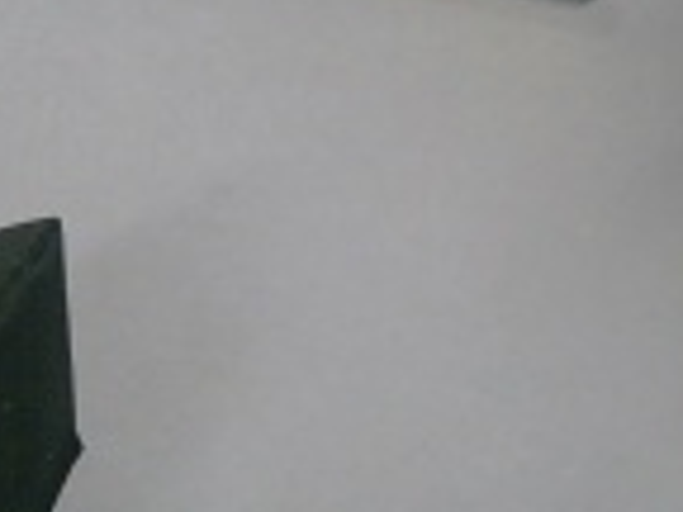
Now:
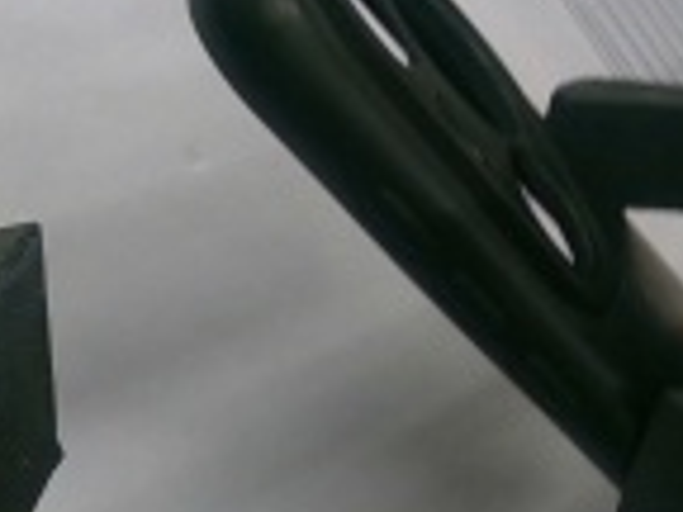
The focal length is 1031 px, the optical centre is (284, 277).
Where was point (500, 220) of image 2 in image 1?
moved
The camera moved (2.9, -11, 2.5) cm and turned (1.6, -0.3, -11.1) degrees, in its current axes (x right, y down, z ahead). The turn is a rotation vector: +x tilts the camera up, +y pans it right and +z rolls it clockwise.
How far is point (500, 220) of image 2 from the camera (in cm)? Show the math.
Same point in image 1: it moved, so can't triangulate
Estimated depth ~ 11.8 cm
